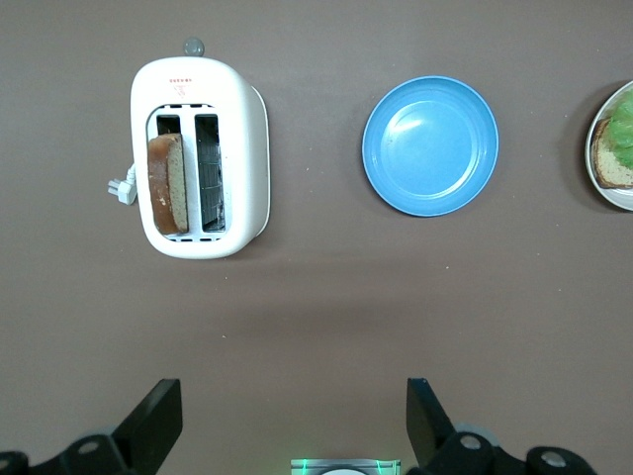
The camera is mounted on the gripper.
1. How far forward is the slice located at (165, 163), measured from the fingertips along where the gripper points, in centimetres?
21.6 centimetres
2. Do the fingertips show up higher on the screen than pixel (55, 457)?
yes
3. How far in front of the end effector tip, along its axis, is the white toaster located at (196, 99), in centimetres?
25.9 centimetres
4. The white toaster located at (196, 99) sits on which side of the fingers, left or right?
left
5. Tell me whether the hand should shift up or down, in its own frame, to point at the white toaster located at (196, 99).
up
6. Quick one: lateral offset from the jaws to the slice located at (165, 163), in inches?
5.5 inches to the left
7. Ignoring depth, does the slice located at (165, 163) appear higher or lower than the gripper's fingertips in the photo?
higher
